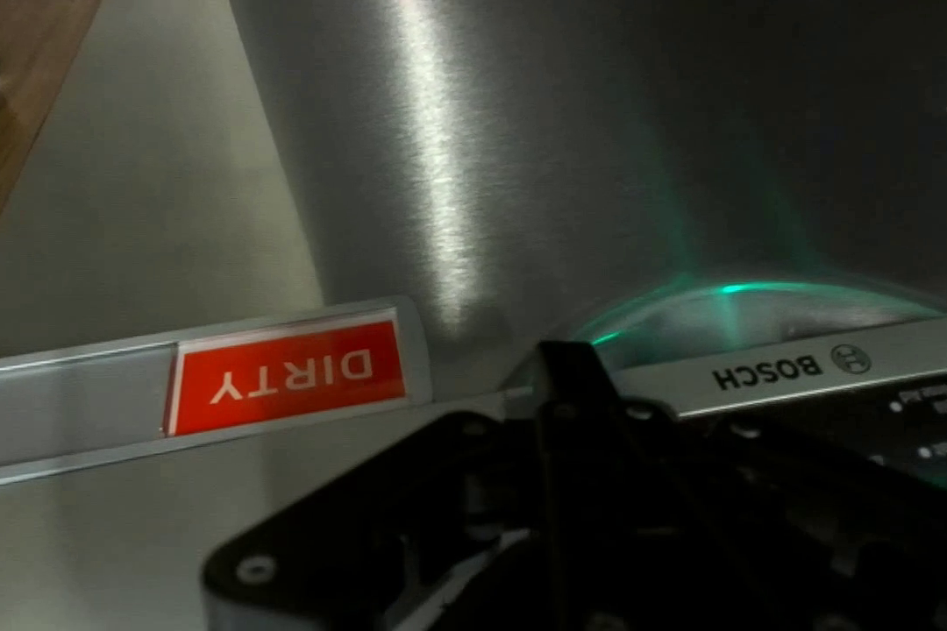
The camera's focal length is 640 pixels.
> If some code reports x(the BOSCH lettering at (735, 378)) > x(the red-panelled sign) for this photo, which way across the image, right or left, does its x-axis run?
Right
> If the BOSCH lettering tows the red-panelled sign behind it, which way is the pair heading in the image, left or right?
Right
